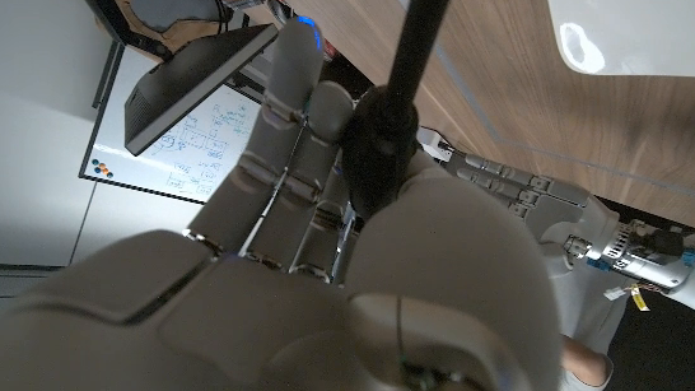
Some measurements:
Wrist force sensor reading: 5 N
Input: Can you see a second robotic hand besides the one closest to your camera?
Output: Yes, there is another robotic hand on the right.
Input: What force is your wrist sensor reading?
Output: My wrist force sensor reads 5 N.
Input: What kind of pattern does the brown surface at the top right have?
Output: Wood grain
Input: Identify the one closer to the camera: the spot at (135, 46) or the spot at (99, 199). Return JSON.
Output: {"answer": "spot at (135, 46)"}
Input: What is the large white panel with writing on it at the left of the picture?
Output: A whiteboard
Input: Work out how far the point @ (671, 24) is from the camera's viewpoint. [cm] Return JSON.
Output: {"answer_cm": 19.7}
